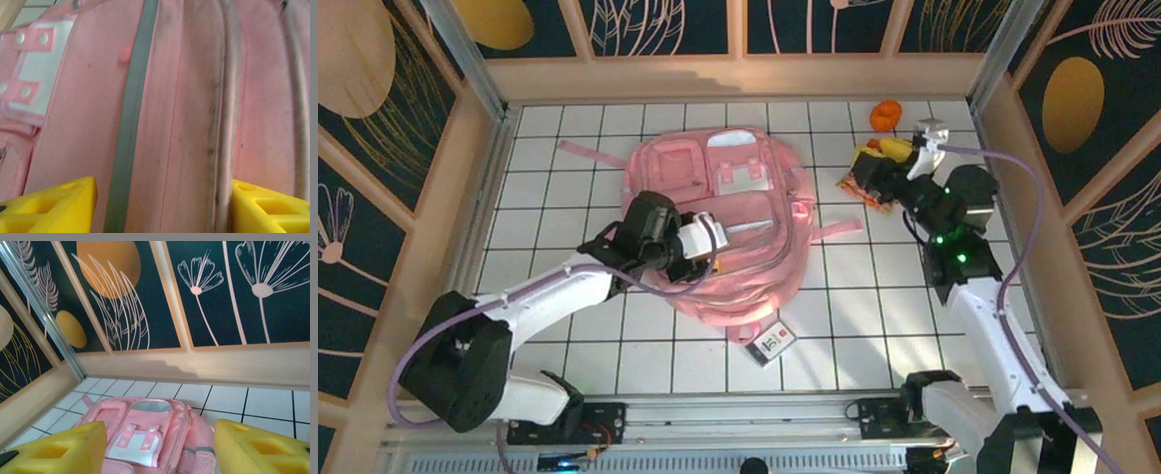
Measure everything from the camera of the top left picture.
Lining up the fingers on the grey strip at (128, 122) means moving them 0.017 meters to the left and 0.019 meters up.
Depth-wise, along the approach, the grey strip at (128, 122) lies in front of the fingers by 0.032 meters.
